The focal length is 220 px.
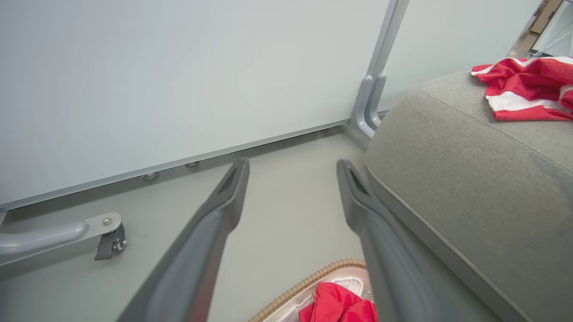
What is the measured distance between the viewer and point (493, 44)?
0.934 metres

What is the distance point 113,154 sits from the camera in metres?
0.450

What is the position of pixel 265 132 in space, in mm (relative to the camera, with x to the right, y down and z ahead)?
(-60, -64, 622)

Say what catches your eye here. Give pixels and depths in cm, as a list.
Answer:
- wall [179,66]: 41.1 cm

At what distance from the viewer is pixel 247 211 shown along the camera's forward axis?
54.0 centimetres

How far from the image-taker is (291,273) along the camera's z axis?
0.443 meters

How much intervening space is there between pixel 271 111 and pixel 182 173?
30.4 cm

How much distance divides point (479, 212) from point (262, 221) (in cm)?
41.9

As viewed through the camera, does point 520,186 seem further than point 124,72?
No

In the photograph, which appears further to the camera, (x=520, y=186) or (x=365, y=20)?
(x=365, y=20)

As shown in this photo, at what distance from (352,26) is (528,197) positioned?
49.3cm

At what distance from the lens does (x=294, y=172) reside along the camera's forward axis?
2.158 ft

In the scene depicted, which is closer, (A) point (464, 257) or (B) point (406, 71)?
(A) point (464, 257)

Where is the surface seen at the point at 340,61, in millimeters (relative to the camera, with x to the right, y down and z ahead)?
(148, -256, 598)

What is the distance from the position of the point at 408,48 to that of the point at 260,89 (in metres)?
0.519

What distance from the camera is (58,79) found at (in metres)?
0.329

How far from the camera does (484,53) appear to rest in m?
0.944

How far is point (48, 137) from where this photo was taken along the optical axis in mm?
370
